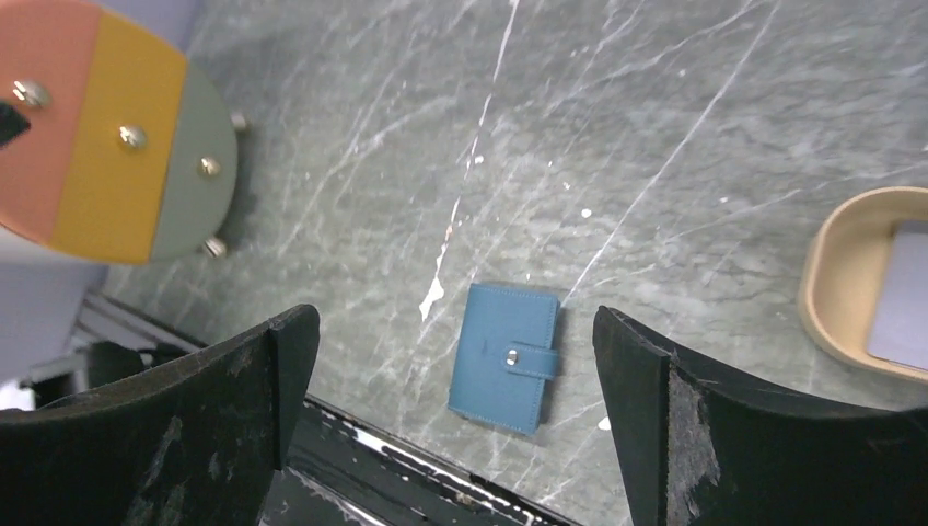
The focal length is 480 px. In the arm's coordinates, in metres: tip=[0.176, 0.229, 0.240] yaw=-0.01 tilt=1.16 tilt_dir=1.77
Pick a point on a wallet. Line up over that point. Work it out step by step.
Wallet: at (507, 356)
Going straight down, the gripper lands at: (598, 354)
Gap right in the image ≈ -0.065 m
Gap up in the image ≈ -0.002 m
Image right, in the arm's axes = (cos(yaw), sin(yaw)) = (cos(-0.01), sin(-0.01)) = (1.000, -0.010)
Image up, in the arm's axes = (-sin(yaw), cos(yaw)) = (0.010, 1.000)
Move = gap right × image right + gap up × image up = -0.065 × (1.000, -0.010) + (-0.002) × (0.010, 1.000) = (-0.065, -0.001) m
Target = tip + move = (0.176, 0.229) + (-0.065, -0.001) = (0.111, 0.228) m
Distance to move = √((-0.065)² + (-0.001)²) = 0.065 m
Lined up to begin with (within 0.02 m)? 0.065 ≥ 0.02, so no
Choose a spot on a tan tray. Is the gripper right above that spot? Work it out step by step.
Tan tray: at (851, 243)
Going straight down, the gripper lands at: (598, 354)
Gap right in the image ≈ 0.161 m
Gap up in the image ≈ 0.063 m
Image right, in the arm's axes = (cos(yaw), sin(yaw)) = (cos(-0.01), sin(-0.01)) = (1.000, -0.010)
Image up, in the arm's axes = (-sin(yaw), cos(yaw)) = (0.010, 1.000)
Move = gap right × image right + gap up × image up = 0.161 × (1.000, -0.010) + 0.063 × (0.010, 1.000) = (0.162, 0.061) m
Target = tip + move = (0.176, 0.229) + (0.162, 0.061) = (0.338, 0.290) m
Distance to move = √(0.162² + 0.061²) = 0.173 m
Lined up (within 0.02 m)? 0.173 ≥ 0.02, so no
